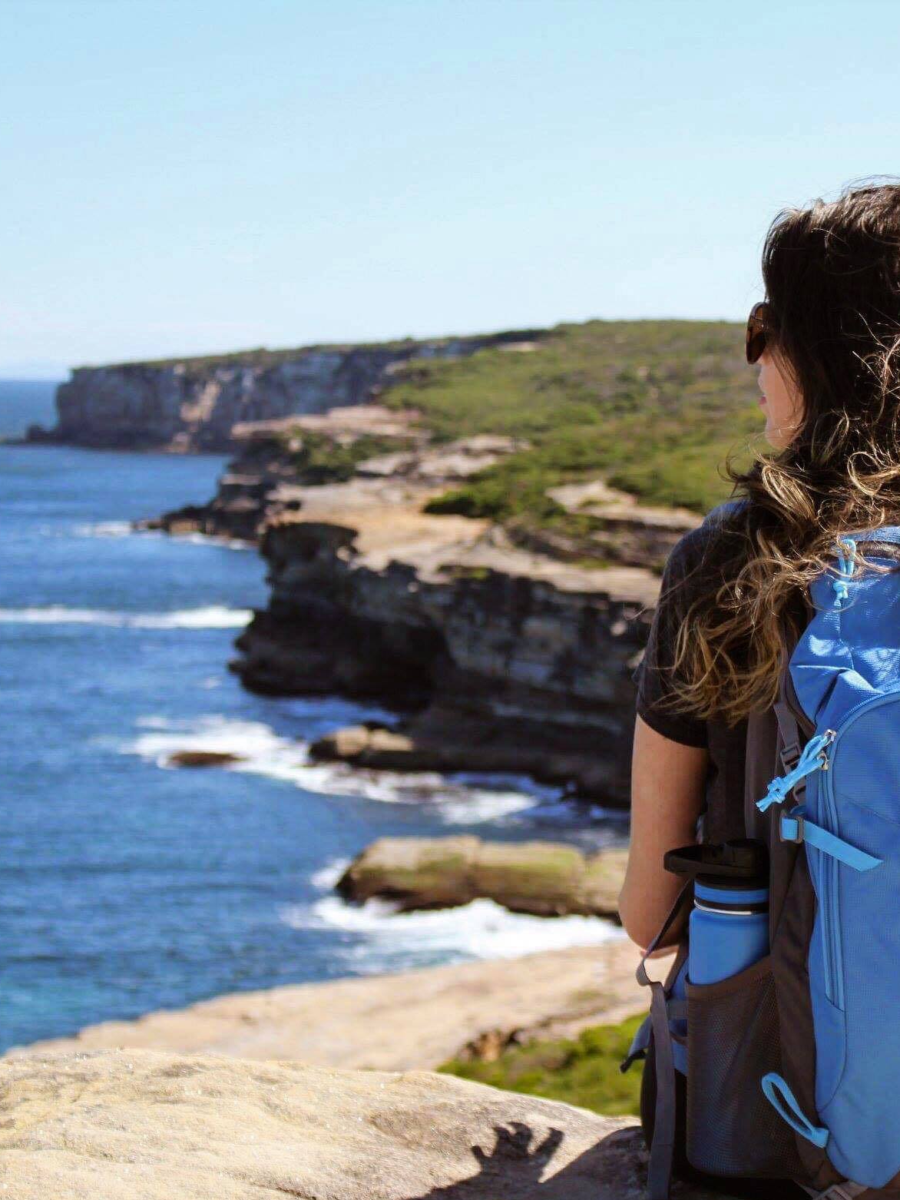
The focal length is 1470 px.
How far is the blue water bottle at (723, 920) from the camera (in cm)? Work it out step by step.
Edges: (719, 842), (718, 981)
True span ≈ 23.9 cm
Apparent span = √((719 − 718)² + (981 − 842)²) = 139 px
Depth = focal length × true span ÷ apparent span = 1470 × 23.9 ÷ 139 = 252.8 cm
